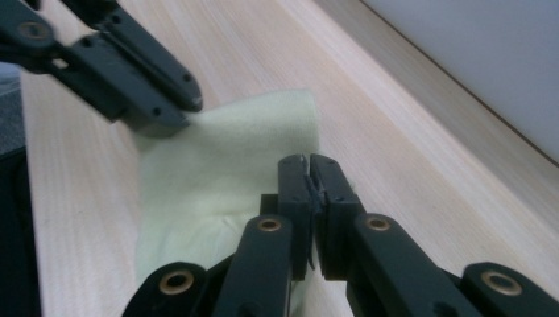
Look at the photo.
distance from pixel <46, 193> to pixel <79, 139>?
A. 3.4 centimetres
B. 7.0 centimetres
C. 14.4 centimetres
A. 3.4 centimetres

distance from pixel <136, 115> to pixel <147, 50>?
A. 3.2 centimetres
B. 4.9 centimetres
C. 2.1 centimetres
C. 2.1 centimetres

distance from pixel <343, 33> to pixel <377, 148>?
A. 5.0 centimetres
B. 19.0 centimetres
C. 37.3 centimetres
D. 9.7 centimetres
D. 9.7 centimetres

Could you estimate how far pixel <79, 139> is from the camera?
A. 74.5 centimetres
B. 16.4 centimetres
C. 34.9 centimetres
B. 16.4 centimetres

